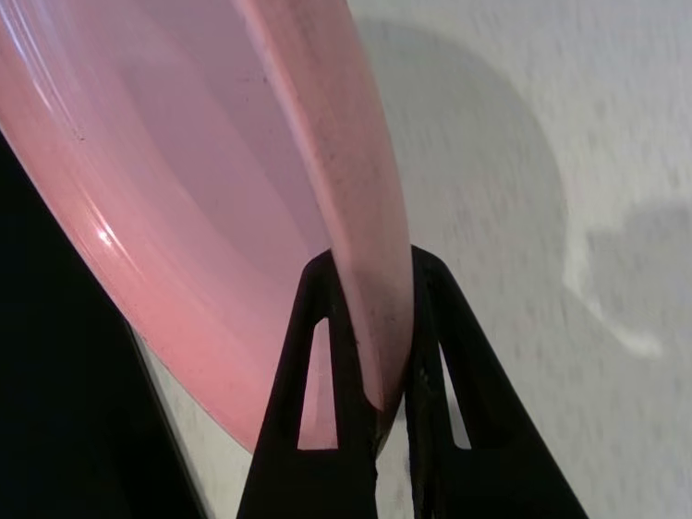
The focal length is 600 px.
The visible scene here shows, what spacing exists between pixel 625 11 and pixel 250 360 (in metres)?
0.22

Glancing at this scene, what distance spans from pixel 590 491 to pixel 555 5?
0.691 feet

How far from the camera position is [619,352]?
221 millimetres

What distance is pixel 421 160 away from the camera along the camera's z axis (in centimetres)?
27.7

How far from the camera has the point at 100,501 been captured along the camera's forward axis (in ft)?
0.86

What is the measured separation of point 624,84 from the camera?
0.26 m

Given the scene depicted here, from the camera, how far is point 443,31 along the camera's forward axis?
29.8 cm

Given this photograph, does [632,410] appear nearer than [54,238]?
Yes

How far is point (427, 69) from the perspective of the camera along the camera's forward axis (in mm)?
293

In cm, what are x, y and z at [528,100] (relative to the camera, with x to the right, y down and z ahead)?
(7.9, -6.9, 27.0)

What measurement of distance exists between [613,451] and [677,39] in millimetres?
171

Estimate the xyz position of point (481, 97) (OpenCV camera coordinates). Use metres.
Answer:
(0.061, -0.073, 0.278)

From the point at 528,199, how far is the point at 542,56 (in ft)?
0.23

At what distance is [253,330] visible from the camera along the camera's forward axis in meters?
0.19

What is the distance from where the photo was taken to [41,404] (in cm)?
29.5

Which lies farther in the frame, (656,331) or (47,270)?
(47,270)

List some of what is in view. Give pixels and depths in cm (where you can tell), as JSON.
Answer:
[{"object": "pink plate", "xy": [175, 151]}, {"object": "white counter", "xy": [656, 225], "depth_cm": 23.3}]
